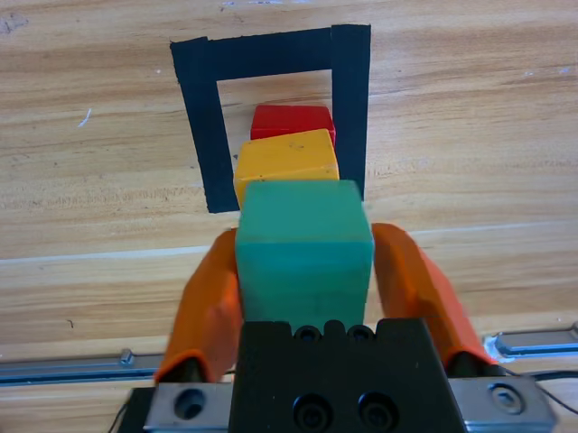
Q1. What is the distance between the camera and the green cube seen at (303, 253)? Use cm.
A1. 10 centimetres

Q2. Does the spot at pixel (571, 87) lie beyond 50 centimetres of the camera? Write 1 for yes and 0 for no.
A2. 0

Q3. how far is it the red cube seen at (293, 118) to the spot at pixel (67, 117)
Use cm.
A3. 13 centimetres

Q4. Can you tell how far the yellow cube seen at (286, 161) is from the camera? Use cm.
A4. 14 centimetres

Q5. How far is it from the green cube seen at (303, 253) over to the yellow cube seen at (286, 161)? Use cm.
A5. 5 centimetres

